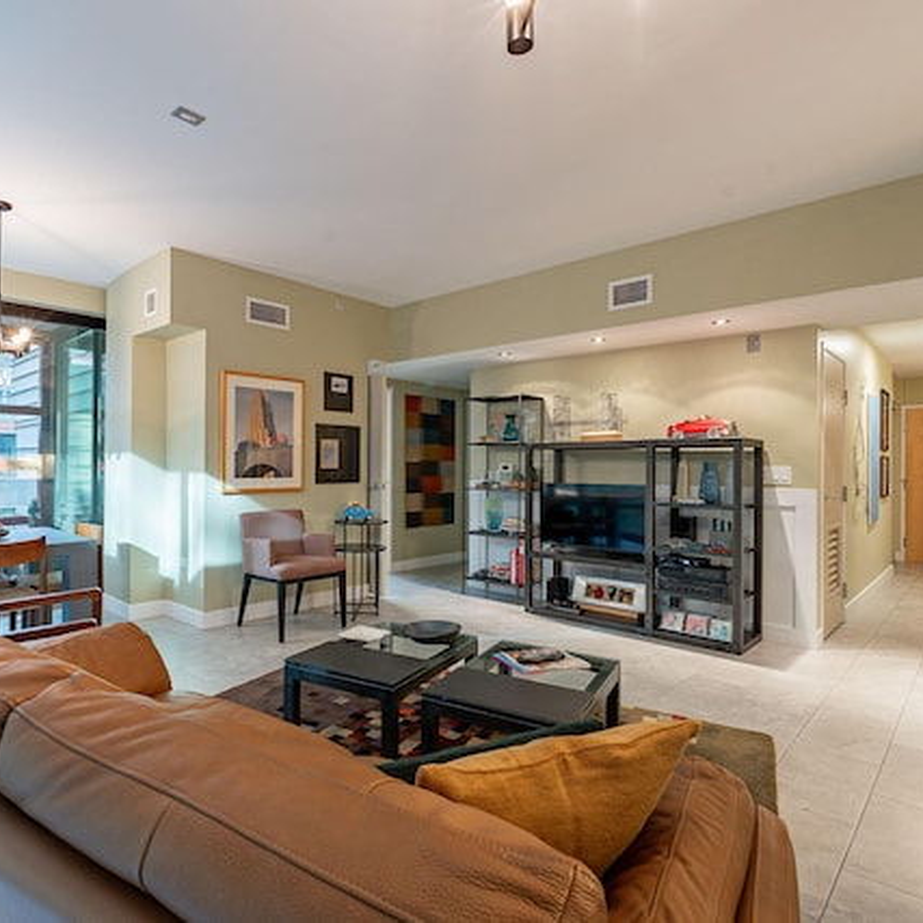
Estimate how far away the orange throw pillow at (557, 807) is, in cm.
82.1
